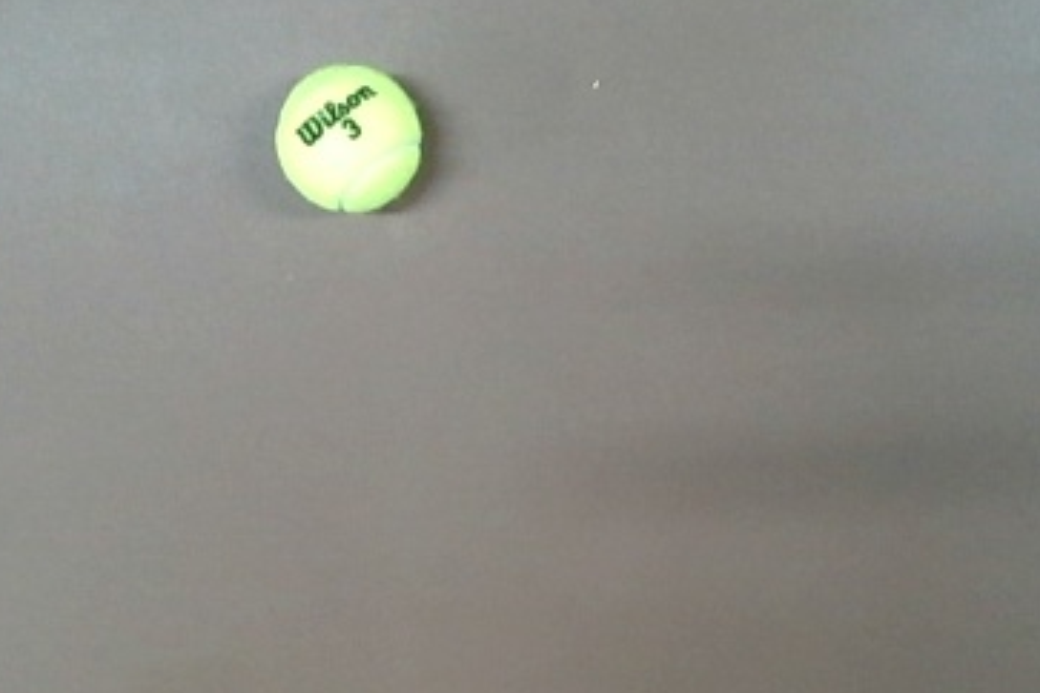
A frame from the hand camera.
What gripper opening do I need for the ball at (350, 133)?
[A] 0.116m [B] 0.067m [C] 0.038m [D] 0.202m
[B]
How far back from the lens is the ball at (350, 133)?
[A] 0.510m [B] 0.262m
[A]
